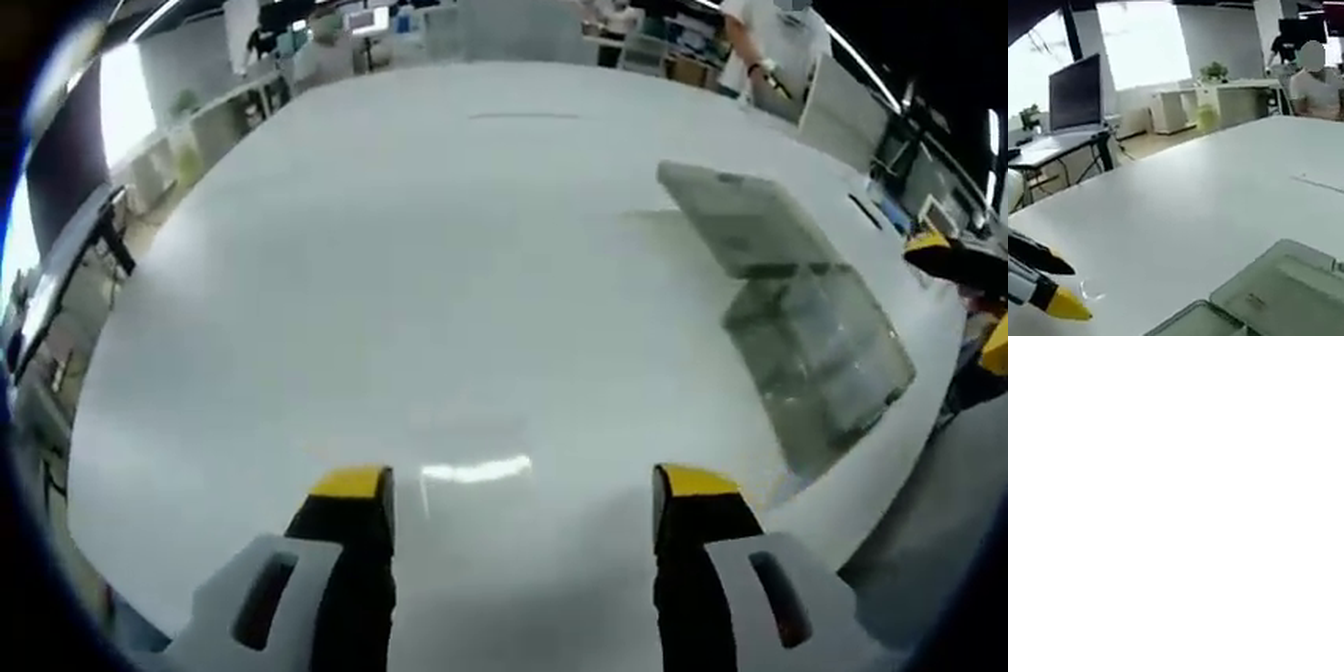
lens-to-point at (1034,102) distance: 4081 millimetres
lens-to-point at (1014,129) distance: 2544 millimetres
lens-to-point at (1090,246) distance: 460 millimetres
